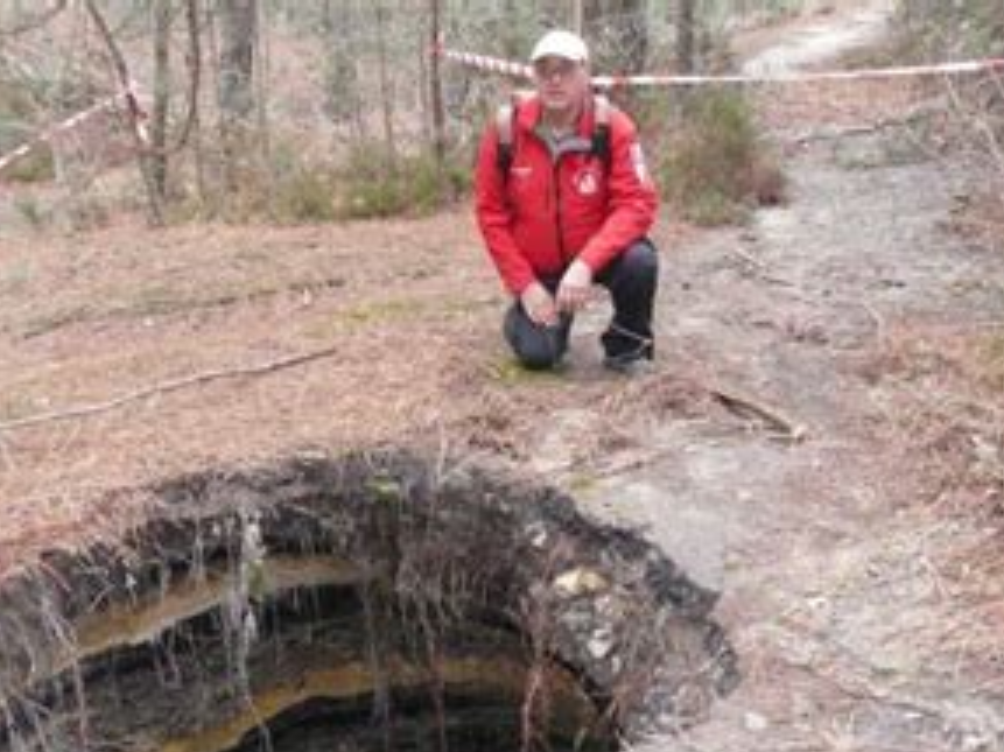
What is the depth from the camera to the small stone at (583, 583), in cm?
508.6
